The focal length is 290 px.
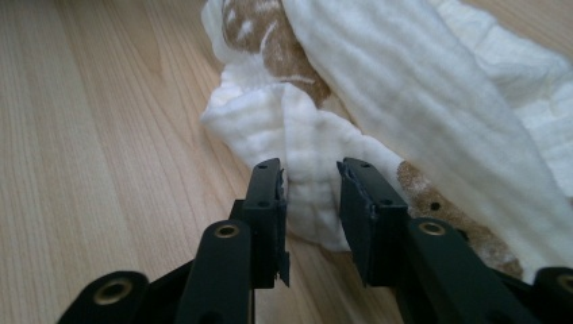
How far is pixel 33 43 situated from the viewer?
0.17 meters

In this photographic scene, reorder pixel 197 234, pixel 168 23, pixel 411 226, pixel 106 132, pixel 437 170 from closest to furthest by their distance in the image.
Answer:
pixel 411 226
pixel 437 170
pixel 197 234
pixel 106 132
pixel 168 23

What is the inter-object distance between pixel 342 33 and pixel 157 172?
9.6 cm

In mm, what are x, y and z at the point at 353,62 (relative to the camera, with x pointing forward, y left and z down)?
(95, -22, -32)

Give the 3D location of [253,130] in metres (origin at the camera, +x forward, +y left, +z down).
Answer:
(0.106, 0.012, -0.011)

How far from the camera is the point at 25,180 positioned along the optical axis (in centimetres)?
13.5

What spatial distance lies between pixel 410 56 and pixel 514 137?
36mm

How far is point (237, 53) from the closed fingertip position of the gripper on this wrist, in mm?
63

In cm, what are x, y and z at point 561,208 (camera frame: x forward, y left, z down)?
(7.7, -7.3, 1.2)

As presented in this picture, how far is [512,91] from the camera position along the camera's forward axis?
12.9cm

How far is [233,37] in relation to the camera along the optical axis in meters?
0.12

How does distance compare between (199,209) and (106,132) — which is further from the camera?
(106,132)

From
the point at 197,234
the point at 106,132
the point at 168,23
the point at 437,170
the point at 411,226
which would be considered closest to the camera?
the point at 411,226

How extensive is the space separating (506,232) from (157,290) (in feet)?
0.30

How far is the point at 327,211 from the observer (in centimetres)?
9.5

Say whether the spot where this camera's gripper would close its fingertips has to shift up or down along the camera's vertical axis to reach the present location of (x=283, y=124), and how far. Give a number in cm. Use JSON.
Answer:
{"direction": "up", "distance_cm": 1.9}

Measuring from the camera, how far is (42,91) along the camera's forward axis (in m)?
0.16

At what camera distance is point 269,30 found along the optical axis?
4.34 inches

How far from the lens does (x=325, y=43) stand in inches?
3.85

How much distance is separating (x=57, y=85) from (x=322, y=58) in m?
0.15

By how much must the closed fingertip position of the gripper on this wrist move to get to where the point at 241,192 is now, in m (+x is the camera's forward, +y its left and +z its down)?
(0.012, 0.028, 0.006)

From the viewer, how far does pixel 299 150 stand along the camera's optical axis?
0.318 feet

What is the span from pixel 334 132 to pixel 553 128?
101mm

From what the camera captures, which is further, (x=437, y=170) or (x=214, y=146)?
(x=214, y=146)

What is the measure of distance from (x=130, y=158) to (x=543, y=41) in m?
0.21

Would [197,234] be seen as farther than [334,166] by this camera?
Yes

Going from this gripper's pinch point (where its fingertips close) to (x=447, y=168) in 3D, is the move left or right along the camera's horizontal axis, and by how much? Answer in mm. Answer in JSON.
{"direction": "right", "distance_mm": 39}
